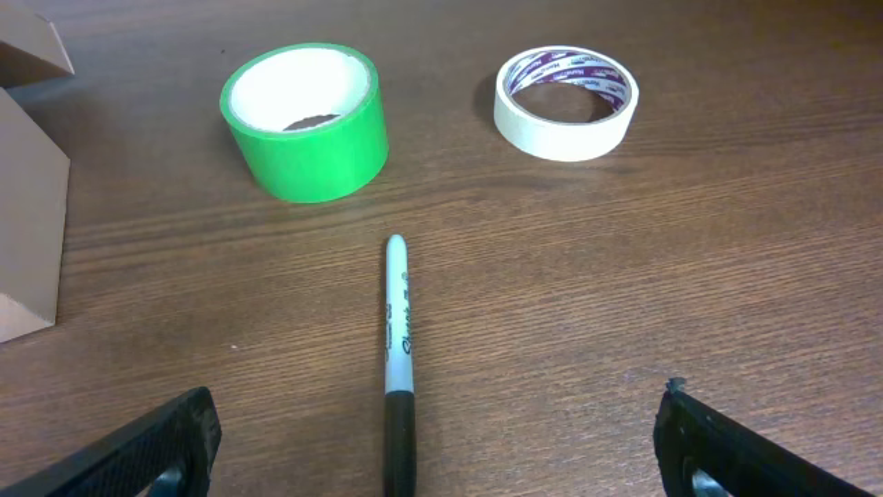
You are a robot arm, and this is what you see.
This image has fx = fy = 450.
Question: Determine how far the end effector tips are from the marker located at (398, 361). Report lengths in inches.
Answer: approximately 4.1 inches

